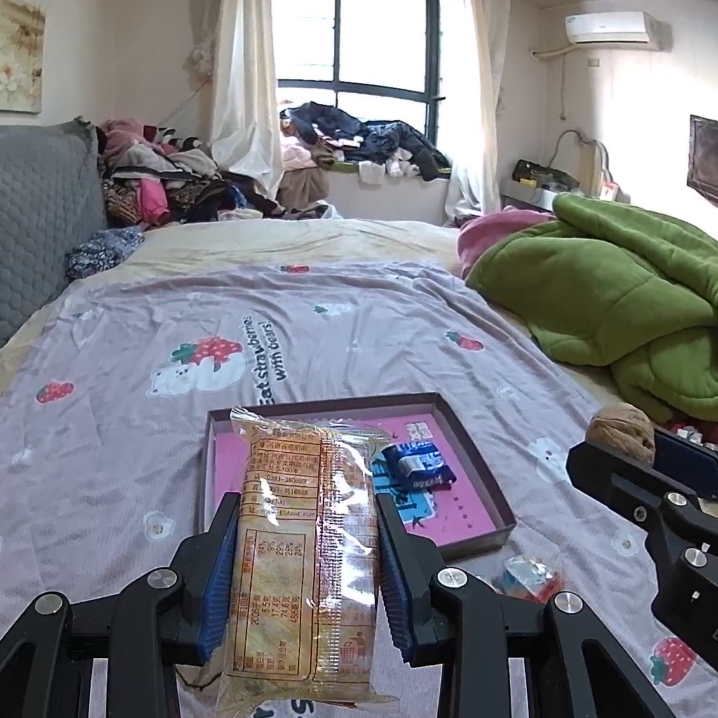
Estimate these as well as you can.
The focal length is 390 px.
the blue wrapper is the destination; in depth from the camera, the biscuit packet goes farther
the pink-lined tray located at column 467, row 518 is the destination; in depth from the camera, the biscuit packet goes farther
The pink-lined tray located at column 467, row 518 lies, in relation to the biscuit packet, on the right side of it in the image.
Which way the biscuit packet moves to reach the blue wrapper, left or right in the image: right.
